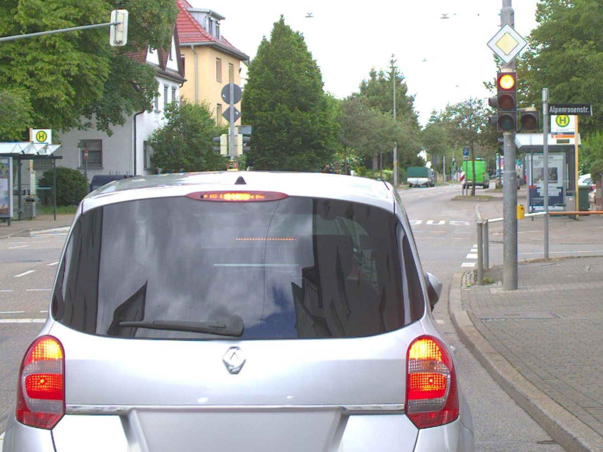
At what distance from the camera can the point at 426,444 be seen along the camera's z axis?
208 inches

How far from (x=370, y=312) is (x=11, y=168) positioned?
163ft

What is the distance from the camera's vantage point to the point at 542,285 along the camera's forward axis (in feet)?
74.3

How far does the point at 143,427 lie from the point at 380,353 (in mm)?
821

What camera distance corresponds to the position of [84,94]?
63683 millimetres

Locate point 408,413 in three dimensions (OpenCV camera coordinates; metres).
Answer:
(0.34, 0.59, 5.06)

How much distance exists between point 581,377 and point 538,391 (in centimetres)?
96

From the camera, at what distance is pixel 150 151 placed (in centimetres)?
7976

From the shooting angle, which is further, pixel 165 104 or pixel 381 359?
pixel 165 104

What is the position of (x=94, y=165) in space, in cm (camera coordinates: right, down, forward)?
(-1033, -300, 7969)

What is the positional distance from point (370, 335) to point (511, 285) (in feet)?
58.6

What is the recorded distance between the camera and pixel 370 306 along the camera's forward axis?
5.40m

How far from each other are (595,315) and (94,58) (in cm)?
4841

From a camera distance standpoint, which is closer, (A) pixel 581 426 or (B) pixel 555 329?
(A) pixel 581 426

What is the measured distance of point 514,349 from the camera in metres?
14.0

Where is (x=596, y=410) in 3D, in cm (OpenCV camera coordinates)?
(187, 116, 1012)

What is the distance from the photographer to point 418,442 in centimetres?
529

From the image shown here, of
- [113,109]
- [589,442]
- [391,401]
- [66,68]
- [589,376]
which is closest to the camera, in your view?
[391,401]

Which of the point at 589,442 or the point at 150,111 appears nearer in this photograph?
the point at 589,442

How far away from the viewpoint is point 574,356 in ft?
44.0

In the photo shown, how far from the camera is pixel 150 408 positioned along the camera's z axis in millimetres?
5261

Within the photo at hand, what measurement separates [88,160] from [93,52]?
17.0m

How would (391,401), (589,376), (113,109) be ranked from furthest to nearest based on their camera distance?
(113,109)
(589,376)
(391,401)
